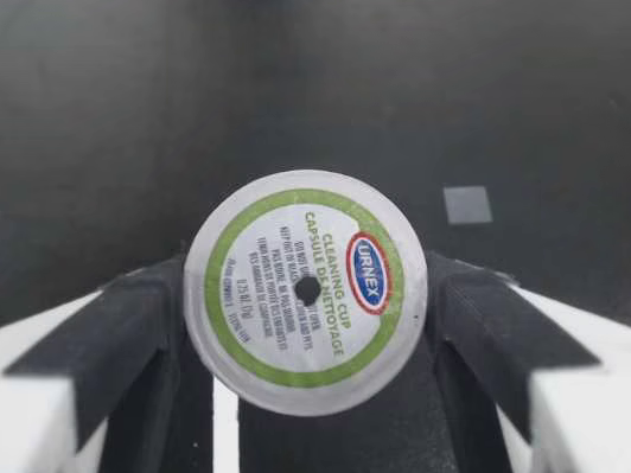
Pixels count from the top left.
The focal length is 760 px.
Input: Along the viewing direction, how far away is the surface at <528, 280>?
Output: 31.1cm
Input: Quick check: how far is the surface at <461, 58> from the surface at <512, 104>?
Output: 3.6cm
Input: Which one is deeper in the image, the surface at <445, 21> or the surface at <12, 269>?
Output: The surface at <445, 21>
